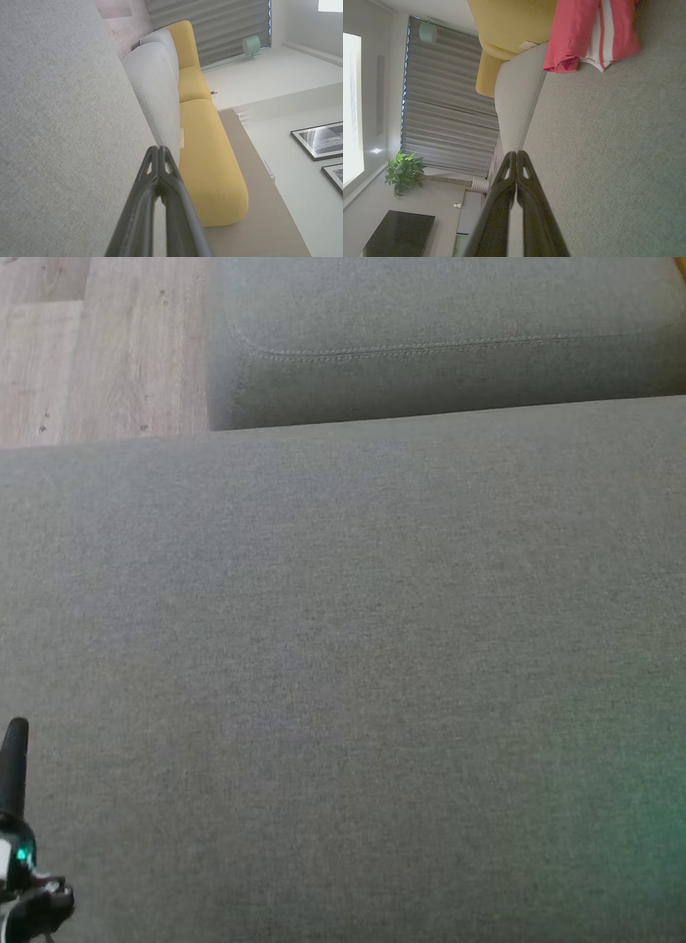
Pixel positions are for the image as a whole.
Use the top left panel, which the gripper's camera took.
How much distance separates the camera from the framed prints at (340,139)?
1.63 metres
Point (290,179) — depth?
1.45 metres
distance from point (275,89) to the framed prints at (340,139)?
0.81 metres
